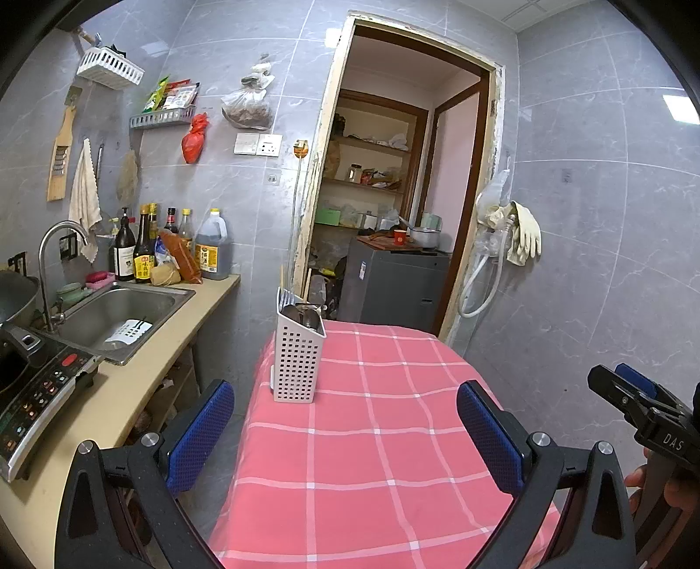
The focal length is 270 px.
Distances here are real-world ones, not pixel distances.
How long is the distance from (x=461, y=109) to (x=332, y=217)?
130.5 cm

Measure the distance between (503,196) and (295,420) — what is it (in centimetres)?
113.8

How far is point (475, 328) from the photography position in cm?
116.4

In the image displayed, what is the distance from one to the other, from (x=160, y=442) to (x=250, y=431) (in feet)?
1.085

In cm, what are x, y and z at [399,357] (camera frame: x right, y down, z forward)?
(12.6, 12.3, 62.2)

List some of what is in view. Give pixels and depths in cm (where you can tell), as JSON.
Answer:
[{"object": "open doorway", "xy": [393, 209], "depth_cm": 210.6}, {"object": "steel sink", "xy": [118, 312], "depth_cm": 66.4}, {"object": "pink checked cloth", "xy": [385, 437], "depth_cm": 38.3}, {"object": "white perforated utensil holder", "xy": [298, 360], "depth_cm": 40.3}, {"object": "induction cooker", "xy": [35, 394]}]

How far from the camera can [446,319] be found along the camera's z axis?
121.2 cm

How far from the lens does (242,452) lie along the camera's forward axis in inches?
12.39

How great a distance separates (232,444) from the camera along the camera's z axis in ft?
3.403

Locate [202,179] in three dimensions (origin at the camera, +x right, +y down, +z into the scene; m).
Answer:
(-0.534, -0.469, 0.826)

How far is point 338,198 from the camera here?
86.51 inches

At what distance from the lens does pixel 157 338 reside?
1.598 feet

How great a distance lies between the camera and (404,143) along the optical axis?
6.485 feet

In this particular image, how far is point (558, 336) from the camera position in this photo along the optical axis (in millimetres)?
679

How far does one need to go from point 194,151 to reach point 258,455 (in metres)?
0.945

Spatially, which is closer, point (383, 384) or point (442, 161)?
point (383, 384)

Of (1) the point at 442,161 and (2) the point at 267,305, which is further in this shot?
(1) the point at 442,161

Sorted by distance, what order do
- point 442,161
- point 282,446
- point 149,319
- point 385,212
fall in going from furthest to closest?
1. point 385,212
2. point 442,161
3. point 149,319
4. point 282,446
